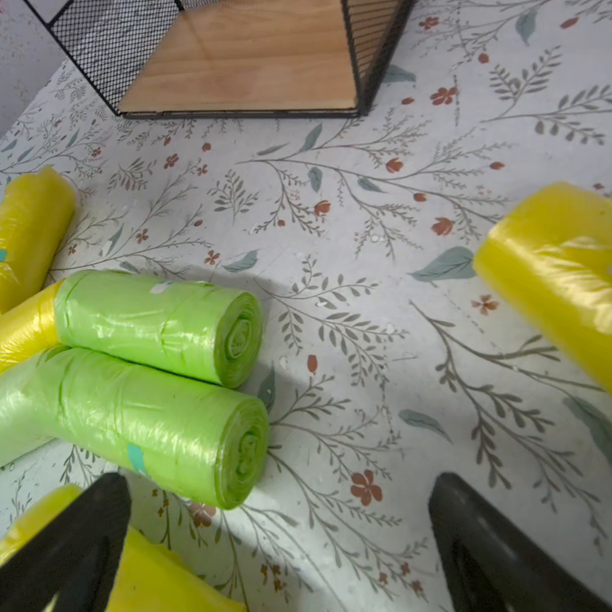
[request] In a mirrored copy of this image, which would be further right, the yellow trash-bag roll at (5, 277) or the green roll at (185, 328)?
[reply] the yellow trash-bag roll
[request] From the camera's viewpoint, would 'go left of the yellow trash-bag roll at (5, 277)' be a good hint for finding the green roll at (185, 328)?
[reply] no
[request] With two side-by-side cameras at this spot, which would have the bigger pixel offset between views: the yellow trash-bag roll at (5, 277) or the green roll at (185, 328)?
[reply] the green roll
[request] Which statement about distance from the camera is false: the green roll at (185, 328) is nearer or the yellow trash-bag roll at (5, 277) is nearer?
[reply] the yellow trash-bag roll is nearer
